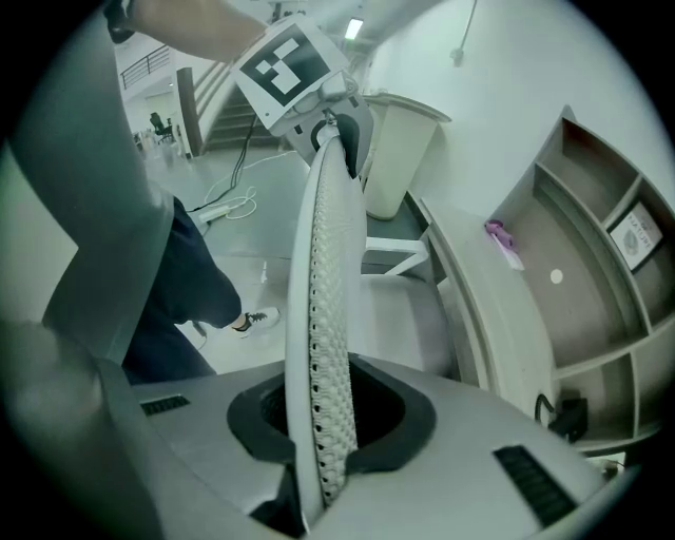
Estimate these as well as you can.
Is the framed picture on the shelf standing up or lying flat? Standing up, leaning back
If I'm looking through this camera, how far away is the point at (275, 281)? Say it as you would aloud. Nine hundred seventy millimetres
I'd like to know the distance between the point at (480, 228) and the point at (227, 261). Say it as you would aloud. One thousand two hundred six millimetres
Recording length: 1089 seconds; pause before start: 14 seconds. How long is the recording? The recording is 1089 seconds long.
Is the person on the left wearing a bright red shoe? No, the visible shoe is white with black details.
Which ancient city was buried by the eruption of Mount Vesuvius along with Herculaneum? Pompeii
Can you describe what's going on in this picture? Two grey gripper devices are holding a pale object with a woven-looking texture between them, and a person in dark trousers stands on the left. A shelving unit is on the right against a white wall. Stairs and an office chair can be seen in the background.
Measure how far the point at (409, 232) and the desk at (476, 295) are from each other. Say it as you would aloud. Eight hundred ninety millimetres
